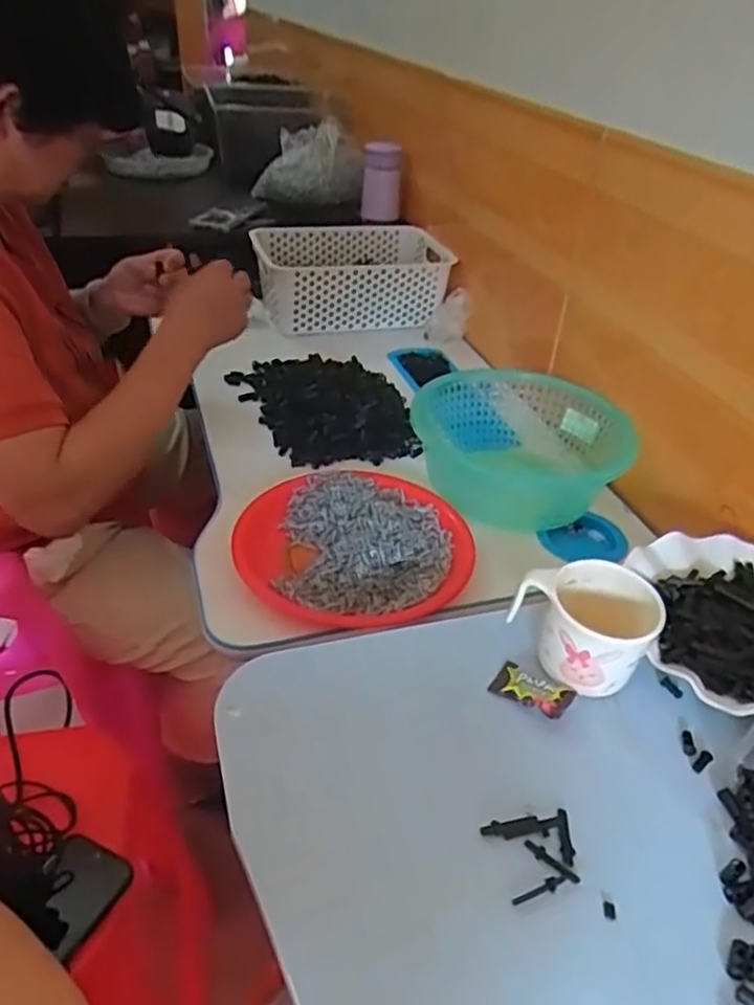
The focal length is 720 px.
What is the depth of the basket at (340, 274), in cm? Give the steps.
Edges: (257, 265), (457, 261)
Actual size ≈ 33.0 cm
Size in pixels = sqrt((457 - 257)^2 + (265 - 261)^2) = 200 px
Depth = focal length * actual size / size in pixels = 720 * 33.0 / 200 = 118.8 cm
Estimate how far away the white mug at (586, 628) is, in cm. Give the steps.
Edges: (524, 577), (642, 658)
Actual size ≈ 10.2 cm
Size in pixels = sqrt((642 - 524)^2 + (658 - 577)^2) = 143 px
Depth = focal length * actual size / size in pixels = 720 * 10.2 / 143 = 51.4 cm
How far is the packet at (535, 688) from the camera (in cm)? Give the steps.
Edges: (496, 674), (567, 708)
Actual size ≈ 5.5 cm
Size in pixels = sqrt((567 - 496)^2 + (708 - 674)^2) = 79 px
Depth = focal length * actual size / size in pixels = 720 * 5.5 / 79 = 50.1 cm
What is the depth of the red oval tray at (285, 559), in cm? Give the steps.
Edges: (231, 550), (476, 551)
Actual size ≈ 24.0 cm
Size in pixels = sqrt((476 - 231)^2 + (551 - 550)^2) = 245 px
Depth = focal length * actual size / size in pixels = 720 * 24.0 / 245 = 70.5 cm
